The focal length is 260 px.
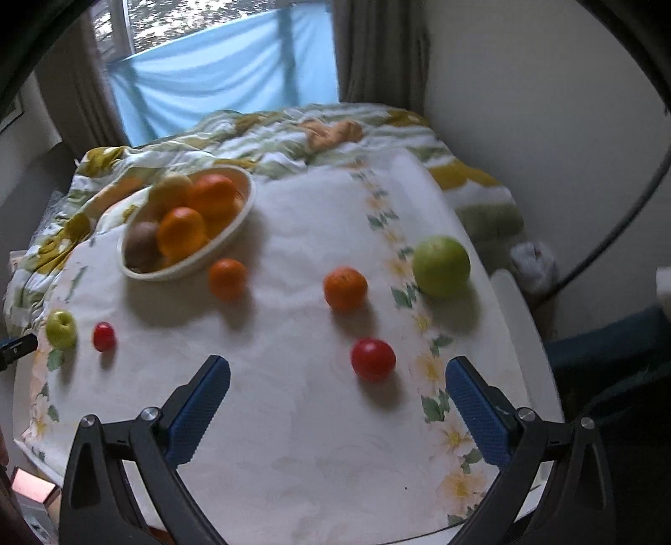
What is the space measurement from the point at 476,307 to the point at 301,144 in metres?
0.70

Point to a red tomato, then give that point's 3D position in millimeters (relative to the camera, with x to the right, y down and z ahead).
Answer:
[373,359], at (25, 50, 170)

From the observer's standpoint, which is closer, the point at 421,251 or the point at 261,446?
the point at 261,446

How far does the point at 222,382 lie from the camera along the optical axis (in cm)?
9.9

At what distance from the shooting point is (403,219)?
0.28 m

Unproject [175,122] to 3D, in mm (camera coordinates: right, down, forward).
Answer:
(-968, -983, 1086)

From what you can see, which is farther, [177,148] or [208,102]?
[208,102]

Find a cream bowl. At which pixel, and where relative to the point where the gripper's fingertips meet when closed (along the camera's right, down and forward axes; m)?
(218,247), offset (-0.118, -0.075, 0.106)

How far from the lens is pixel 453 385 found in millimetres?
98

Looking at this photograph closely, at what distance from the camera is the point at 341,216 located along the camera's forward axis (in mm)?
287

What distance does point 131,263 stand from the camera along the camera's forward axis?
8.68 inches

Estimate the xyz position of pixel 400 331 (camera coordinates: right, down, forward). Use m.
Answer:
(0.053, 0.037, 0.206)

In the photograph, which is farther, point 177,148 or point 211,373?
point 177,148

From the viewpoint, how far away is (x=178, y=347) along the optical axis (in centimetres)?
20.3

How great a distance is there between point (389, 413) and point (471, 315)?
0.11m

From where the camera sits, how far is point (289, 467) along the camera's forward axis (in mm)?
149

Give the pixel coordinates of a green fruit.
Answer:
(440,265)

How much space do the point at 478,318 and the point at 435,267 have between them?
6.4cm

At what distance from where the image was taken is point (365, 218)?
0.28m

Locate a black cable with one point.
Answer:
(620, 226)

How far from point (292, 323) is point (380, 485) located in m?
0.15
